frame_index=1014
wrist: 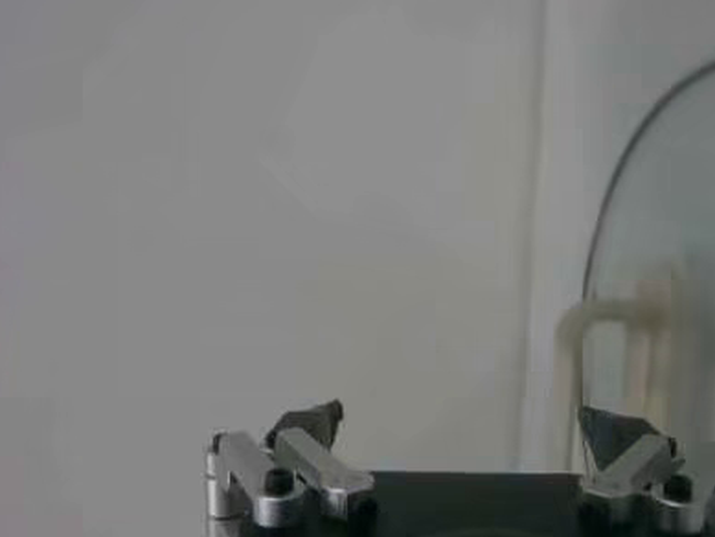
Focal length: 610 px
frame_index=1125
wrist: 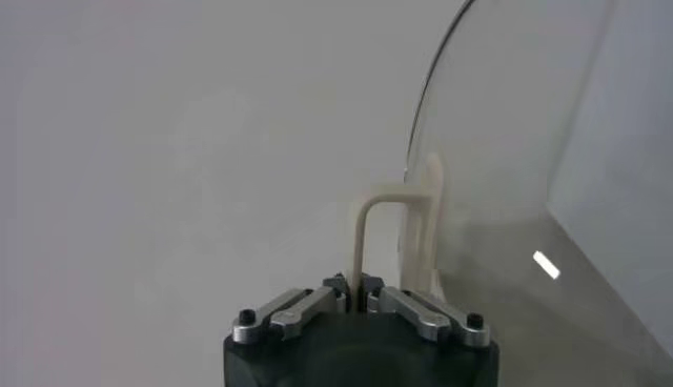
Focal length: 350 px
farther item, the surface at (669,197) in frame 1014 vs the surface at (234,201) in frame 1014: surface at (234,201) in frame 1014
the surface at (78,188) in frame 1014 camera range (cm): 50.4
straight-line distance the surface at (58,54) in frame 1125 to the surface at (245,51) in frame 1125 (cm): 28.1
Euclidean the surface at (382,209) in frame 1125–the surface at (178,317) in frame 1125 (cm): 42.0
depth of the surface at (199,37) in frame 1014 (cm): 48.4
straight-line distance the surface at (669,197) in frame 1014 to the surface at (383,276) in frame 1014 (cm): 28.0
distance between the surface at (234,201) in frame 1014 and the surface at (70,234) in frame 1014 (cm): 13.0
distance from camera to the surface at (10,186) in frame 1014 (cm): 50.5
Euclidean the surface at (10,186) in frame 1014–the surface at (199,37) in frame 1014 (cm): 18.7
